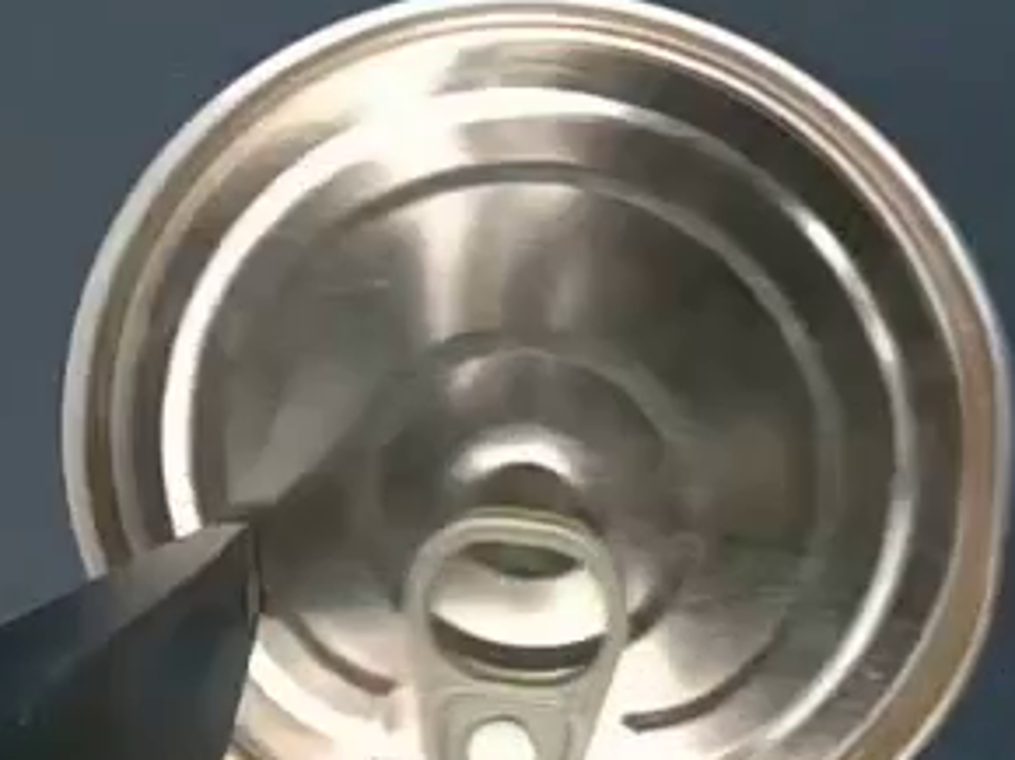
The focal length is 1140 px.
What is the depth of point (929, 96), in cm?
15.9
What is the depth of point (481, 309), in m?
0.102
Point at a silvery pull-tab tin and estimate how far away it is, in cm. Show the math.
Location: (540, 429)
Opposite edges: (64, 448), (1009, 448)
Size in the image = 1009 - 64 = 945 px
Actual size ≈ 8.6 cm
Distance from the camera = focal length · actual size / size in the image = 1140 · 8.6 / 945 = 10.4 cm
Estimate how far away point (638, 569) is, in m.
0.105
